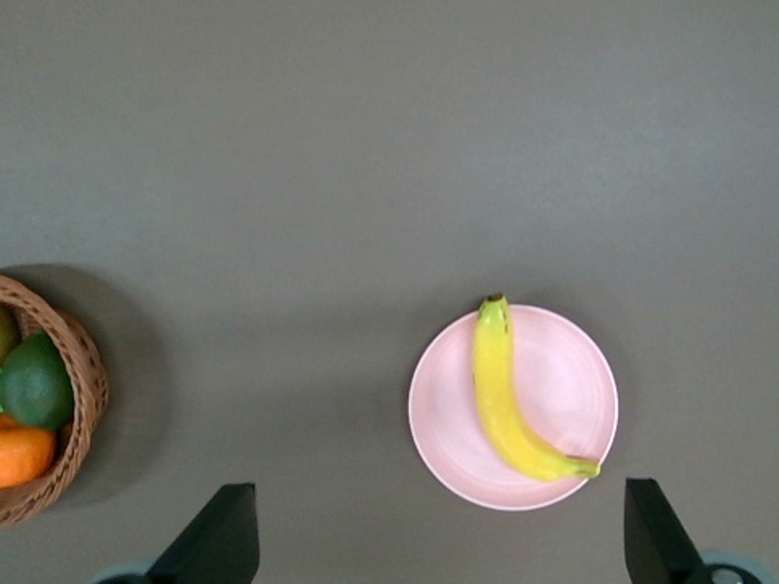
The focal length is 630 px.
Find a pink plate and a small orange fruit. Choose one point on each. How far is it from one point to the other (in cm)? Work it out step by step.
Pink plate: at (562, 374), depth ≈ 60.0 cm
Small orange fruit: at (7, 454), depth ≈ 55.9 cm
Offset across the image ≈ 51.2 cm
Depth offset = 60.0 - 55.9 = 4.1 cm
Total distance = √(offset across the image² + depth offset²) = √(51.2² + 4.1²) = 51.4 cm
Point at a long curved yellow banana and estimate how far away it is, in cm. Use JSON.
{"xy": [519, 446], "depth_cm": 57.6}
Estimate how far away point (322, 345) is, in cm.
61.3
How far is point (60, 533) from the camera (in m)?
0.635
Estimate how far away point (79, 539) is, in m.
0.634
